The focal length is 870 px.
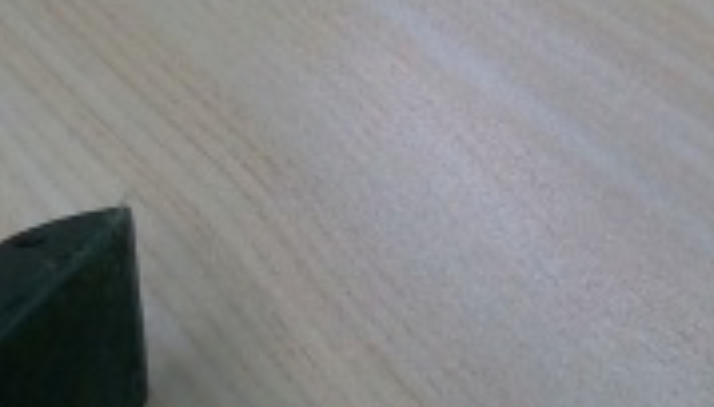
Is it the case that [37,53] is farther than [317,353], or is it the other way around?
[37,53]

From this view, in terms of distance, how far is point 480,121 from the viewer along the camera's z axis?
0.113m

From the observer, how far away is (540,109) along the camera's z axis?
0.371 feet

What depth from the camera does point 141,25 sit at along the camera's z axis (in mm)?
126

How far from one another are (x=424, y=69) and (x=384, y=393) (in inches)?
1.74

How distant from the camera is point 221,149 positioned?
0.116 meters

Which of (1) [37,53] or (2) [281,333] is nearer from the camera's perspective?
(2) [281,333]

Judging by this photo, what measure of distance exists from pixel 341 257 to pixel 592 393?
3.4cm

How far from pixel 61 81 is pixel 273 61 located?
0.029 m

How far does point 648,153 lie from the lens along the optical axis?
10.9cm

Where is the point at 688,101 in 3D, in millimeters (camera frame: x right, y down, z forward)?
(44, -14, 111)

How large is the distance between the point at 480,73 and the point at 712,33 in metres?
0.033

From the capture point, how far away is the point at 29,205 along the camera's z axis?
115mm

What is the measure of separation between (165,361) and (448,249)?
3.6cm

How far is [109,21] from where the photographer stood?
0.127m

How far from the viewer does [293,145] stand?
11.5 cm

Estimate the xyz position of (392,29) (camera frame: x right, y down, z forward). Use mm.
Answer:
(5, -24, 121)

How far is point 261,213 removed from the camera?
0.365 ft

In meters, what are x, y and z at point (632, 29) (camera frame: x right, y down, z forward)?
(0.039, -0.024, 0.117)

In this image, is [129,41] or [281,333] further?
[129,41]
